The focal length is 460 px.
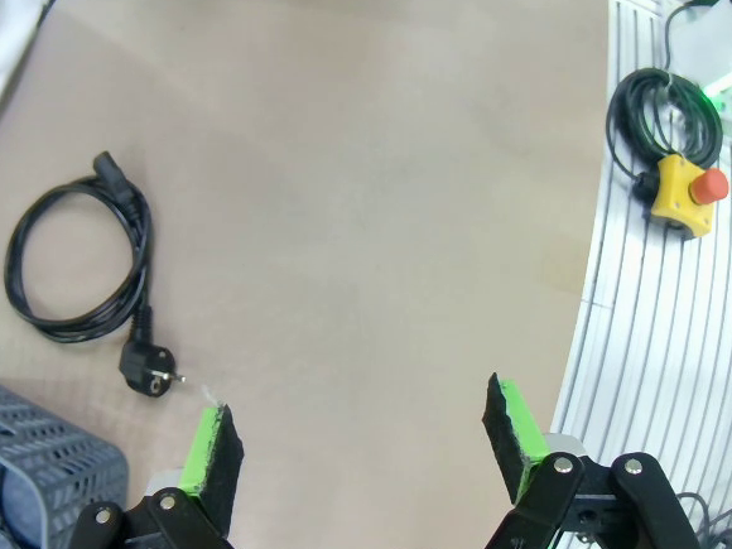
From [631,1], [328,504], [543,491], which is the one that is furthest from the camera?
[631,1]

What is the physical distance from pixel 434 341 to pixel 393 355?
3.2cm

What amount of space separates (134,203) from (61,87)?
184 mm

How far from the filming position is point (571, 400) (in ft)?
1.501

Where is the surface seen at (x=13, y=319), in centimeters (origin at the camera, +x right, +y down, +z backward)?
(-32.0, 3.8, -32.7)

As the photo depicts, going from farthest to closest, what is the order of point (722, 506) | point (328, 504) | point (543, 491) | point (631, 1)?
point (631, 1), point (722, 506), point (328, 504), point (543, 491)

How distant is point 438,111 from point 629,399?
0.385 metres

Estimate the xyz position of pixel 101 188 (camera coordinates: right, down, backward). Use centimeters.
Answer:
(-21.9, -7.3, -33.2)

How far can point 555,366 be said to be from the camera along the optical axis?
32.1cm

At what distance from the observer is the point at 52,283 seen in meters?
0.331

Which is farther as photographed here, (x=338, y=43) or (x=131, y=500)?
(x=338, y=43)

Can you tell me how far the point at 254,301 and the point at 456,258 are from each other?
15.1 cm

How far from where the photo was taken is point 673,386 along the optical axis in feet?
1.502

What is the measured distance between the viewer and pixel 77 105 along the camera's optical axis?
1.159ft

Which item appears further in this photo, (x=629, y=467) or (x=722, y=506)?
(x=722, y=506)

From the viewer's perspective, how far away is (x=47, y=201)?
1.101ft

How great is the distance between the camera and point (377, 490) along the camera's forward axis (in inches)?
12.17

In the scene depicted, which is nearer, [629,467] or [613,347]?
[629,467]

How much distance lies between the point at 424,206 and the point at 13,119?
16.70 inches

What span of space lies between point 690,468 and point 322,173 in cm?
56.2

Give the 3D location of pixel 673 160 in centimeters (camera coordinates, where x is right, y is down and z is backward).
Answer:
(35.9, -13.6, -44.1)

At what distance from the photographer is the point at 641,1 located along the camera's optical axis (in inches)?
21.17

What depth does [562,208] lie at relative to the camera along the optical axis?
33.8 centimetres
